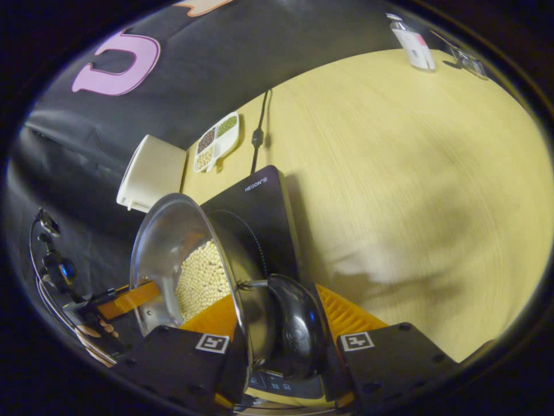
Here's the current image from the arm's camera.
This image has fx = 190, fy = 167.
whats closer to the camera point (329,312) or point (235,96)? point (329,312)
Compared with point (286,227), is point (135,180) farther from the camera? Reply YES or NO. YES
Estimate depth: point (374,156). ~204 mm
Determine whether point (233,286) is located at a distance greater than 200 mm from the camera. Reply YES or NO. NO
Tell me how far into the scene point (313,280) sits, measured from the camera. ~202 mm
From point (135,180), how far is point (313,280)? ~462 mm
